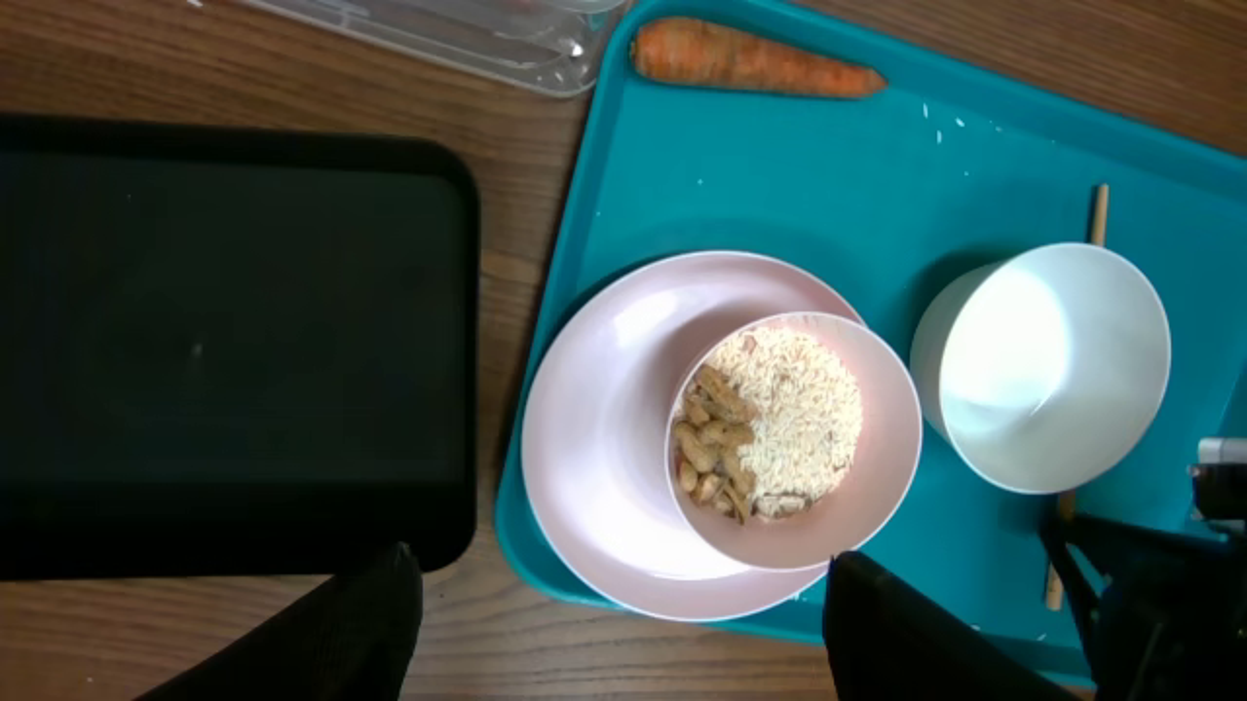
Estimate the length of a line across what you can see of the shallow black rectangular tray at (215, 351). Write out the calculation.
Real span ≈ 20.0 cm
Opposite edges: (239, 129), (239, 573)
Span in pixels = 573 − 129 = 444 px
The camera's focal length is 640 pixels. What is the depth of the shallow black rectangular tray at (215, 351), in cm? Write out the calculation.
Distance from the camera = focal length × real span ÷ span in pixels = 640 × 20.0 ÷ 444 = 28.8 cm
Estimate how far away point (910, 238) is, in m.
0.324
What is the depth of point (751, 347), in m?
0.304
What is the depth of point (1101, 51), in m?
0.323
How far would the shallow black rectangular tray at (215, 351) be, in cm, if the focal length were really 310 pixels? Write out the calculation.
Distance from the camera = focal length × real span ÷ span in pixels = 310 × 20.0 ÷ 444 = 14.0 cm
